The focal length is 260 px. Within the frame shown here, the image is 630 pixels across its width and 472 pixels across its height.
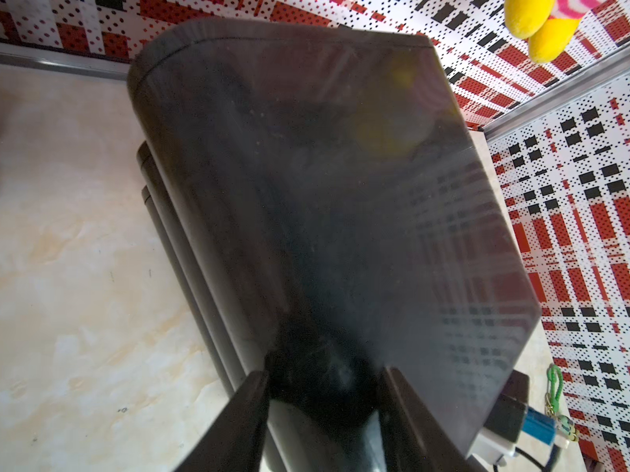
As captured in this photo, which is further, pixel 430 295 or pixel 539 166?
pixel 539 166

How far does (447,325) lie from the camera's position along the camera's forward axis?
0.131 m

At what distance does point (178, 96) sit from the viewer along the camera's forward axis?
10.2 cm

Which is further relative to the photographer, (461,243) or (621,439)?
(621,439)

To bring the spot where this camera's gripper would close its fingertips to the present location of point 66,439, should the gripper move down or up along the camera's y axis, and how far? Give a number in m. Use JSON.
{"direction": "down", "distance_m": 0.079}

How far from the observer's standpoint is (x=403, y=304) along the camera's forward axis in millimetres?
118

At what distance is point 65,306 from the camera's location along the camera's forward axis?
196 millimetres

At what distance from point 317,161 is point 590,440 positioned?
88.0 cm

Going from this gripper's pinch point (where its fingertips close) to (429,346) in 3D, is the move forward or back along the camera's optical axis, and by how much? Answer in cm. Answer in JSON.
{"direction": "forward", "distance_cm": 2.4}

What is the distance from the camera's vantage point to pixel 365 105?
5.41 inches

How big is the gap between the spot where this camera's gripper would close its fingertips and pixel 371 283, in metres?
0.041

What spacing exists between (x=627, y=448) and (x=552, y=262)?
14.40 inches

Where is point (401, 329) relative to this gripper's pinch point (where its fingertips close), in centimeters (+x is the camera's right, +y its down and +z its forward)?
(3.4, -1.2, 1.6)

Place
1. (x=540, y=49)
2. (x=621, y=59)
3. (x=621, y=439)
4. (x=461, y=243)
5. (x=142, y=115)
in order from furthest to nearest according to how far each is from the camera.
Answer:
(x=621, y=439) → (x=621, y=59) → (x=540, y=49) → (x=461, y=243) → (x=142, y=115)

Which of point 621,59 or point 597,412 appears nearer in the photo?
point 621,59

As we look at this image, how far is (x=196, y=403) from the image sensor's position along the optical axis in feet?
0.727

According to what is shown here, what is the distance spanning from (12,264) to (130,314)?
7.8 cm

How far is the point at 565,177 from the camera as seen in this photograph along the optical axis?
1.782 feet

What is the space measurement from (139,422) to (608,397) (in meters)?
0.831

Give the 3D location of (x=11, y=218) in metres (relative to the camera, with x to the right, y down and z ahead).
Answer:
(-0.214, -0.012, 0.192)

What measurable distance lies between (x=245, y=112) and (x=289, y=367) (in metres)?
0.089

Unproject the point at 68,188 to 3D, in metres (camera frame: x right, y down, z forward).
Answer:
(-0.192, -0.035, 0.211)

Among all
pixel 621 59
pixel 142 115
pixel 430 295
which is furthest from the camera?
pixel 621 59

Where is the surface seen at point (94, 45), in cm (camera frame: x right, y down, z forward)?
(-20.5, -16.7, 25.0)

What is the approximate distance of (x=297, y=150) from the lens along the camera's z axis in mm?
111

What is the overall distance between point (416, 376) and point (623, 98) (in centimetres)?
68.7

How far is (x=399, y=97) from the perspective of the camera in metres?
0.154
